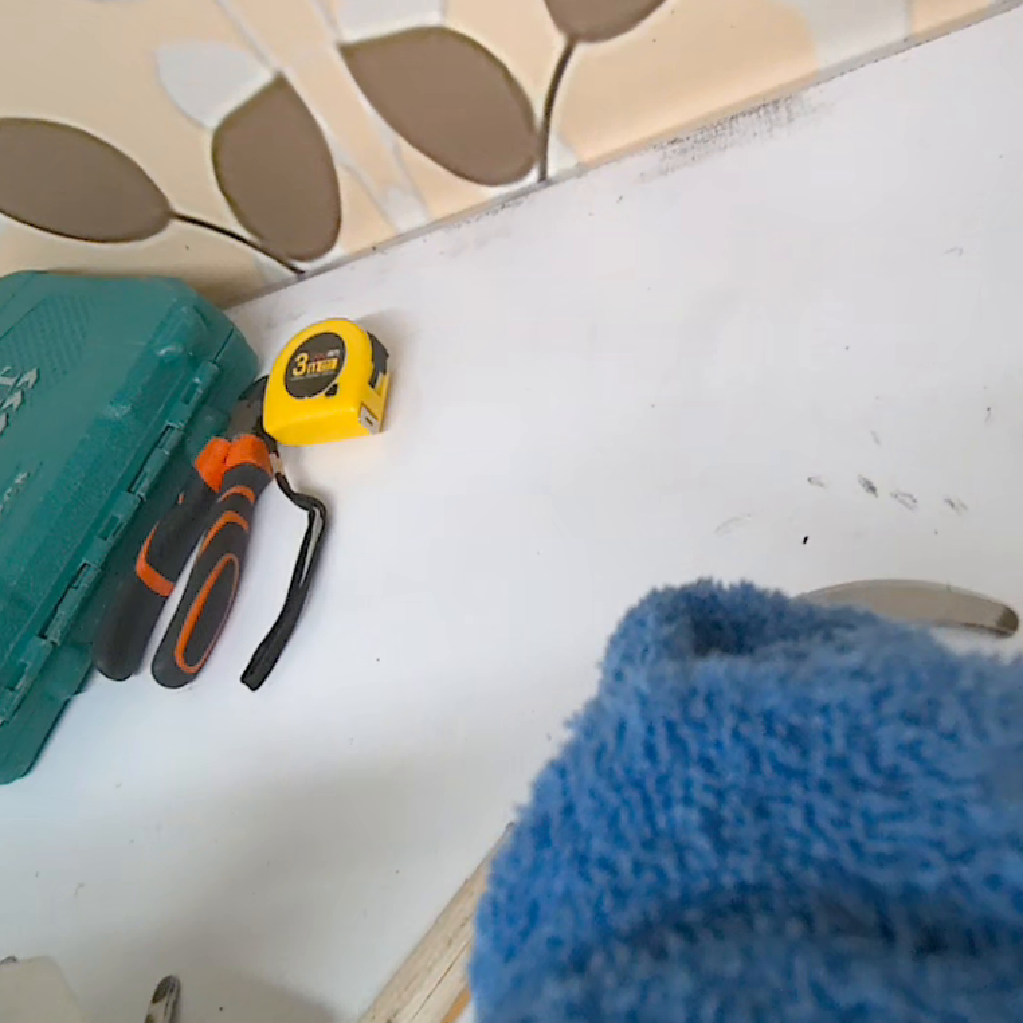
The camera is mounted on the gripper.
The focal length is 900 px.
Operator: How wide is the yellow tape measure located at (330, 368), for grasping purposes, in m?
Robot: Around 0.060 m.
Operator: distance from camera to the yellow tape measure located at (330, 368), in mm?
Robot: Around 425 mm.
